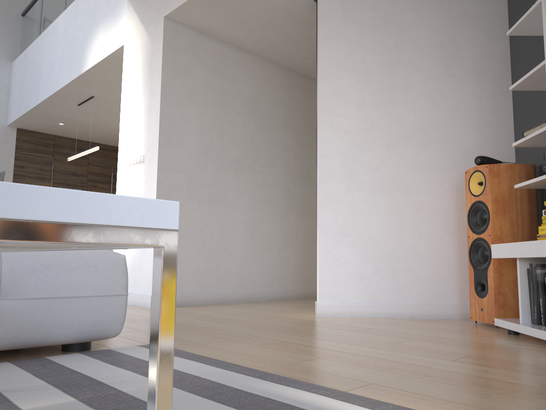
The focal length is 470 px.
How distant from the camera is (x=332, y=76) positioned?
3.56 m

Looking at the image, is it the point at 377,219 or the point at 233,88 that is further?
the point at 233,88

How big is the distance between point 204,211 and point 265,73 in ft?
5.50

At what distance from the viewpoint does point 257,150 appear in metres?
4.78

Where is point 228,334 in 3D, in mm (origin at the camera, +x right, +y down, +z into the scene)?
(-234, 681, 2490)

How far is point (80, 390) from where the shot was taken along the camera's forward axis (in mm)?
1337

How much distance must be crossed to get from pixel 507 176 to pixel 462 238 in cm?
61

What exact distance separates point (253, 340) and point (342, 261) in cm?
127

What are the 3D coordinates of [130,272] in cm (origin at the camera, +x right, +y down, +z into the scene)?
(-124, 59, 414)

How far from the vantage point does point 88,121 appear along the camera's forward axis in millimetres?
7280

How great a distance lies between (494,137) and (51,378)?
323cm

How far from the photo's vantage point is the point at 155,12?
4.25 m

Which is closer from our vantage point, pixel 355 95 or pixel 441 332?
pixel 441 332

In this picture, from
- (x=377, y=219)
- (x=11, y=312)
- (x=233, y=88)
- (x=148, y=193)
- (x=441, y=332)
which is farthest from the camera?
(x=233, y=88)

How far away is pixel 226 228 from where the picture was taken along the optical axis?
443cm

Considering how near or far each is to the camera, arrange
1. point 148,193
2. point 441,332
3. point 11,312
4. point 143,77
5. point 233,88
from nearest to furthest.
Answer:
point 11,312
point 441,332
point 148,193
point 143,77
point 233,88

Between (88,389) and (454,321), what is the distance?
255 cm

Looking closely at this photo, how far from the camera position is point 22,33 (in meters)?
7.79

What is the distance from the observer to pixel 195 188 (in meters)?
4.23

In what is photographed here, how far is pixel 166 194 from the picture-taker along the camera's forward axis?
4011 mm

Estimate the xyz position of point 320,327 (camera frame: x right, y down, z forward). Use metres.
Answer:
(0.28, 0.73, 2.81)

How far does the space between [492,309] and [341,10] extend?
93.9 inches

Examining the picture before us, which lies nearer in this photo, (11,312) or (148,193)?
(11,312)
